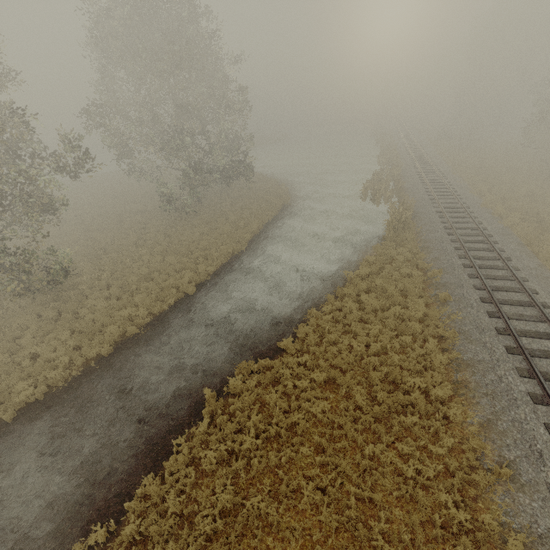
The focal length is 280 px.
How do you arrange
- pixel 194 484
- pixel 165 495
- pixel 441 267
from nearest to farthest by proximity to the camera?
pixel 165 495, pixel 194 484, pixel 441 267

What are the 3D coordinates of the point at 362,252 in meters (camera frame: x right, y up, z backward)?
(5.93, 1.55, -18.70)

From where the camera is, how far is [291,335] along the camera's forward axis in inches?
507

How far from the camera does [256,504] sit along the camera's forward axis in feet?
23.6

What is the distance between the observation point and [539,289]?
42.1 ft

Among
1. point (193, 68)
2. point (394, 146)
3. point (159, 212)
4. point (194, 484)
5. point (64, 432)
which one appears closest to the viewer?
point (194, 484)

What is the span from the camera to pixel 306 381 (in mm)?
10633

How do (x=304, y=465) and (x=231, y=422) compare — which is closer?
(x=304, y=465)

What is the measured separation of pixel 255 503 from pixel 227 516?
3.51 ft

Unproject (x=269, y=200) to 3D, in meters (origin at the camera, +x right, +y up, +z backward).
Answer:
(-0.56, 7.47, -27.62)

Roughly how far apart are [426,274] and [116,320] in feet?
55.6

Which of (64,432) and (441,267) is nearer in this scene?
(64,432)

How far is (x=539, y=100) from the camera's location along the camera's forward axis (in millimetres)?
26781

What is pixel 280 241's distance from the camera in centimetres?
2133

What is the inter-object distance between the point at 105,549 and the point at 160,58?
96.4 ft

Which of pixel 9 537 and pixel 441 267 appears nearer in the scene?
pixel 9 537

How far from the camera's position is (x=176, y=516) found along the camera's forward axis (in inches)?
300

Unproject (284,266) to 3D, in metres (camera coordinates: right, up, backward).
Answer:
(0.66, 0.54, -18.25)

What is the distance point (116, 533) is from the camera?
24.4ft

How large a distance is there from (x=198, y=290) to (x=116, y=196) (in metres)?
26.6

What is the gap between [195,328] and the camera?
14.0 metres

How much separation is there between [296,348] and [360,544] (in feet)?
21.1
